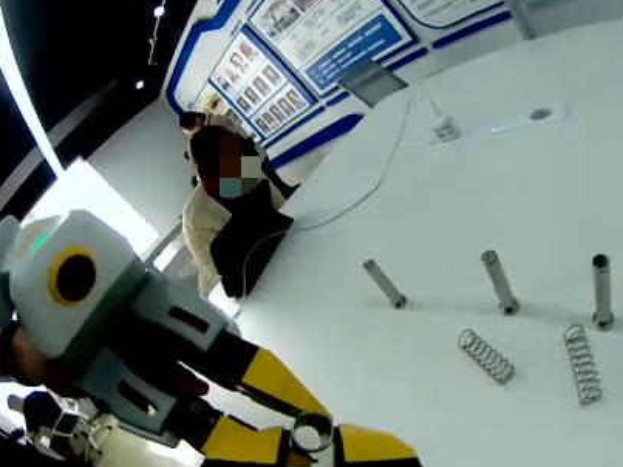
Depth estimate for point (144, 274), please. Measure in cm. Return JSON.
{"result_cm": 16.4}
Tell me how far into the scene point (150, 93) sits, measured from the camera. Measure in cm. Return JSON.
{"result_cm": 430.6}
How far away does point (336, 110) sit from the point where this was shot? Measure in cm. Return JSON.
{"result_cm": 288.0}
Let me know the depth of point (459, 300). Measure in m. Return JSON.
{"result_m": 0.254}
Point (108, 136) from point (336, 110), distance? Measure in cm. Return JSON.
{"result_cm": 329.8}
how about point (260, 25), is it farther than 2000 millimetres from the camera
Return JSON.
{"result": true}
